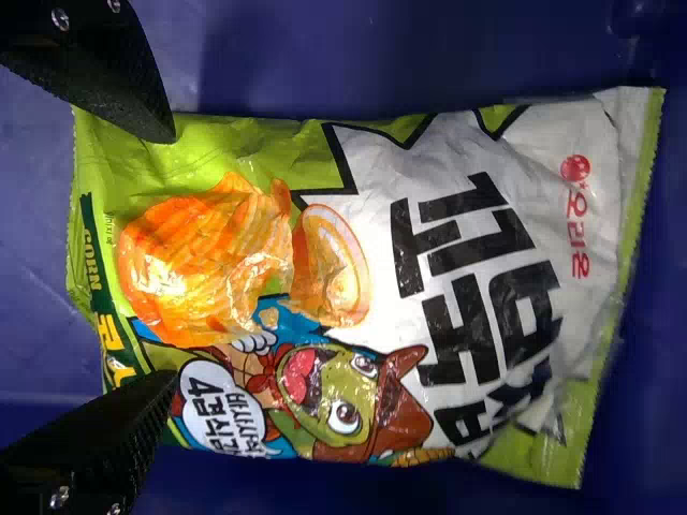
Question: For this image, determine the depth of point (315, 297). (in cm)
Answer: 15.7 cm

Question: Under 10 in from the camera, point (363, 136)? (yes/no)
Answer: Yes

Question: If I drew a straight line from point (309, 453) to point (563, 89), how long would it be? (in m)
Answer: 0.184 m

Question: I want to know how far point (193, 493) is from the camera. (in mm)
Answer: 186 mm

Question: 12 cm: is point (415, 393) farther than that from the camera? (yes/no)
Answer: Yes

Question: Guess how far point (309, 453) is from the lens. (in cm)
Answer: 17.6 cm

